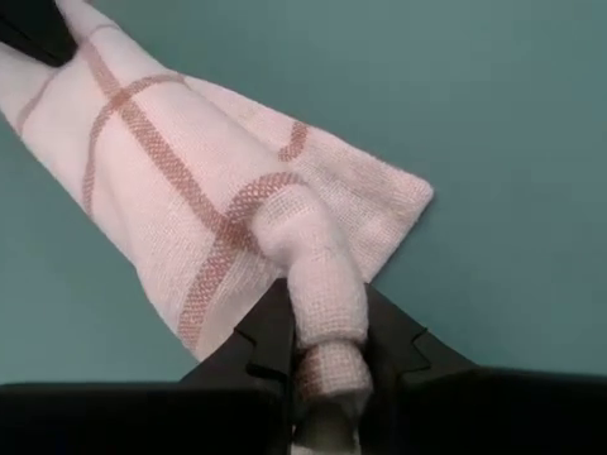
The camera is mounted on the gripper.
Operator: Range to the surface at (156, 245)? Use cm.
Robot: Around 12.3 centimetres.
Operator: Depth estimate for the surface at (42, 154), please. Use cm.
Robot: Looks like 15.2 centimetres.
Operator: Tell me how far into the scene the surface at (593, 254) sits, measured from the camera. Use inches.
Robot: Somewhere near 4.4 inches.
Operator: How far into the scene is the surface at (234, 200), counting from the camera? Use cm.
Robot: That's 11.5 centimetres.
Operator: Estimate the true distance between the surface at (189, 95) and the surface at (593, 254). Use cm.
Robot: They're about 12.9 centimetres apart.
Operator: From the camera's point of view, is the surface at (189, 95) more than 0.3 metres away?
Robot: nope
